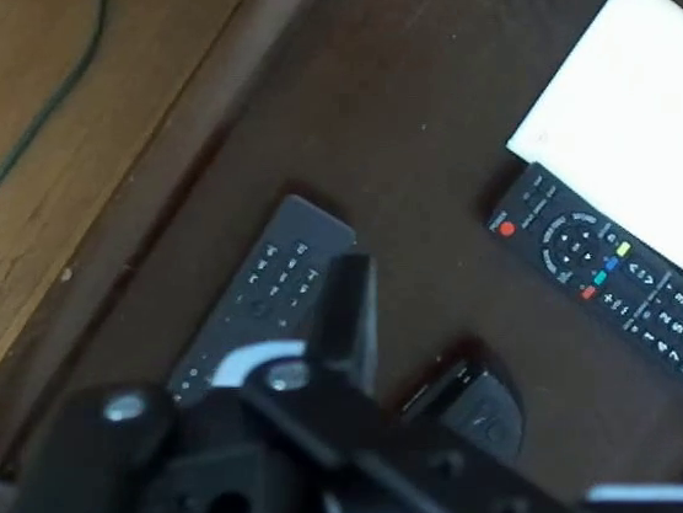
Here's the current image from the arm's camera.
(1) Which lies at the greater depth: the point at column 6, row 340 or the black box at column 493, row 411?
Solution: point at column 6, row 340
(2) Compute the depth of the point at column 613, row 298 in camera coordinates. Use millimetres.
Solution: 524
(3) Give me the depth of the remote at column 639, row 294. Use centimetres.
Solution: 52.4
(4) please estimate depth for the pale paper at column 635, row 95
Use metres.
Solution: 0.509
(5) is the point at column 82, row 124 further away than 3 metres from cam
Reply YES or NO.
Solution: NO.
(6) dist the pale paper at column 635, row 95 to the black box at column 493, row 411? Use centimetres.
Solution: 20.2
